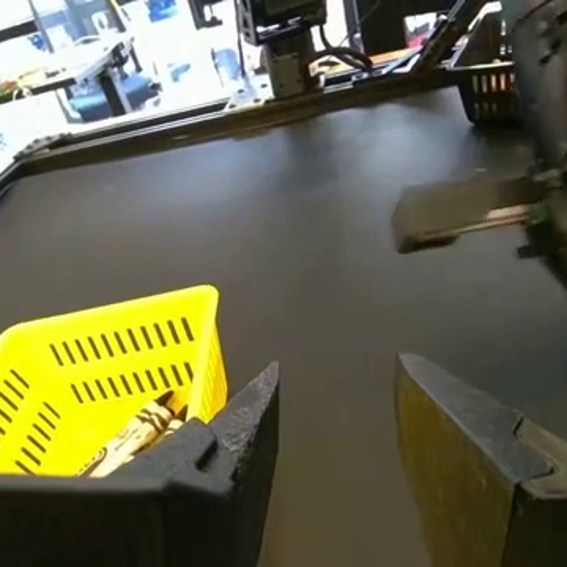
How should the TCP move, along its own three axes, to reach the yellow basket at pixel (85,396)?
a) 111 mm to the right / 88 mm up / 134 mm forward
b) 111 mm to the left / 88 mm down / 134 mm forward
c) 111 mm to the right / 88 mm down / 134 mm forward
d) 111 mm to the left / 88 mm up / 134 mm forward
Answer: b) 111 mm to the left / 88 mm down / 134 mm forward
